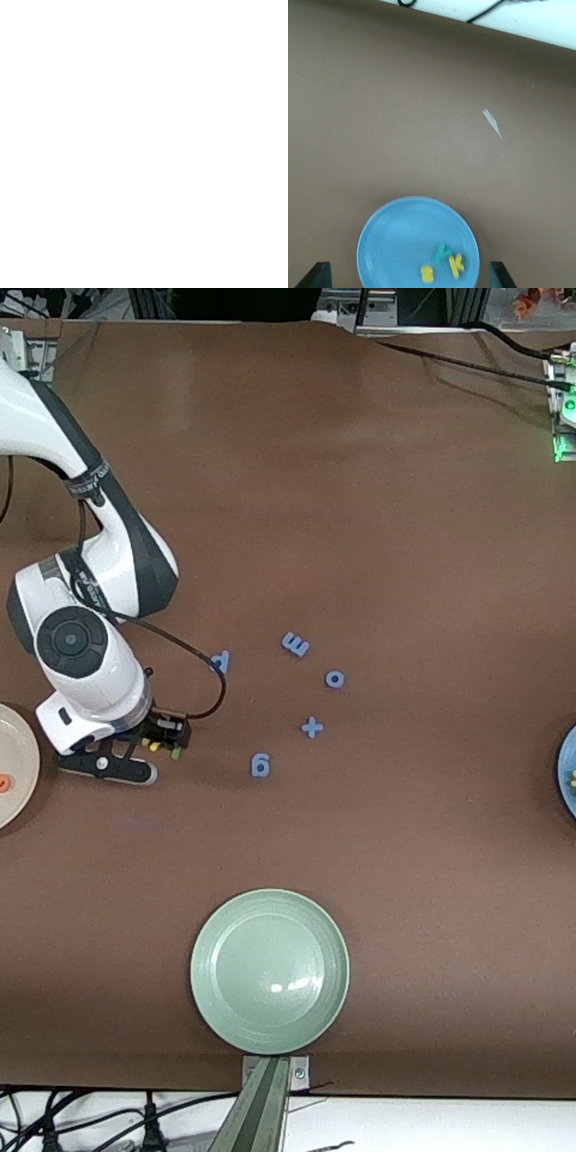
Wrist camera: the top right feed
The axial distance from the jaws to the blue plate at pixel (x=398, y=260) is 27.2 cm.
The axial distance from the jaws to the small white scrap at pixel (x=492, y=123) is 29.1 cm.
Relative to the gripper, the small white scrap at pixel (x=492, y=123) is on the right.
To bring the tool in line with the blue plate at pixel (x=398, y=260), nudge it left.
